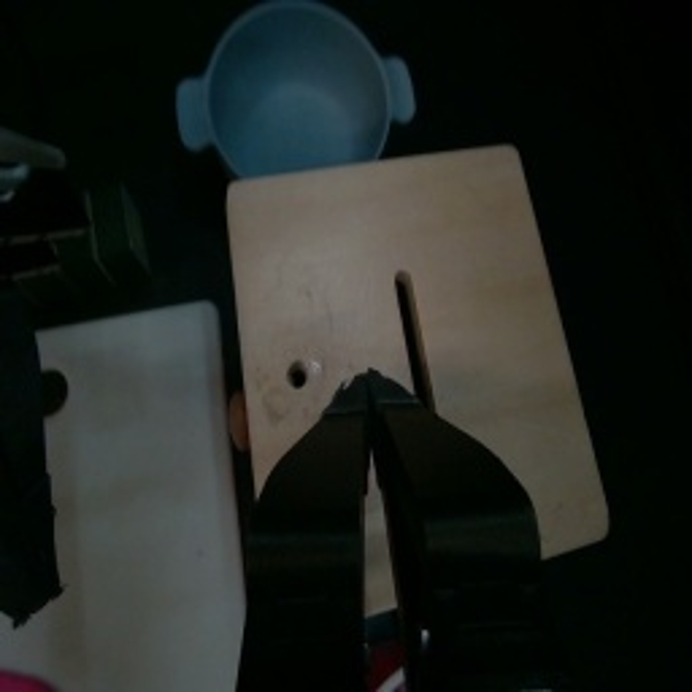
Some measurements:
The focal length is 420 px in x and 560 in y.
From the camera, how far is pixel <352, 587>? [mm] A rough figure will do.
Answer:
72 millimetres.
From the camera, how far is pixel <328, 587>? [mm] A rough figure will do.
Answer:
72 millimetres.
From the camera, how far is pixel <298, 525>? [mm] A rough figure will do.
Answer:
73 millimetres.
